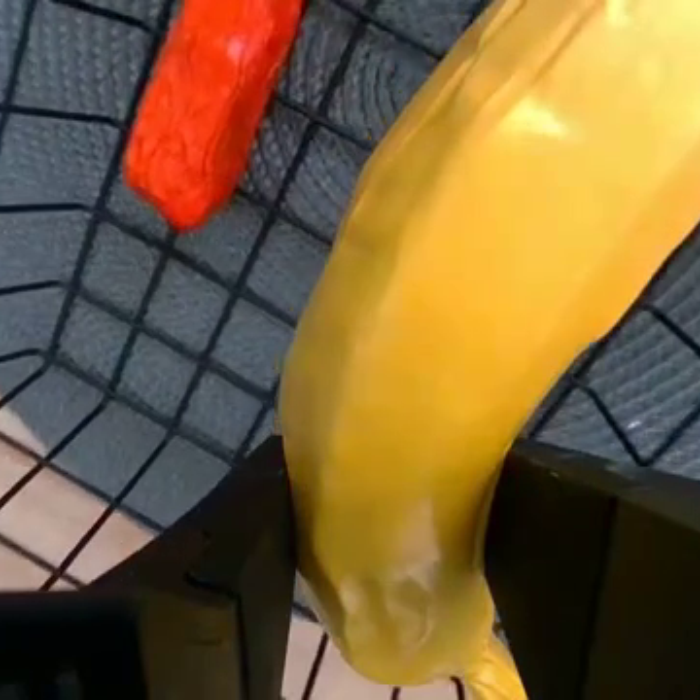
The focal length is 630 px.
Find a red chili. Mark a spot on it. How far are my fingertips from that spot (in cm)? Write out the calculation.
Where the fingertips would meet: pixel (382, 455), depth ≈ 10.9 cm
Red chili: pixel (228, 39), depth ≈ 13.0 cm
Forward = object depth − fingertip depth = 13.0 − 10.9 = 2.1 cm
Right of the fingertips ≈ -3.0 cm
Down from the fingertips ≈ -8.3 cm
Total distance = √(forward² + right² + down²) = √(2.1² + (-3.0)² + (-8.3)²) = 9.1 cm
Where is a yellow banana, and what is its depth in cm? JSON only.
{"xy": [601, 107], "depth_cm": 6.9}
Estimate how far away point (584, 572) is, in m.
0.063
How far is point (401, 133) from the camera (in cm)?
8.1
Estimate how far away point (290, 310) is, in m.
0.189
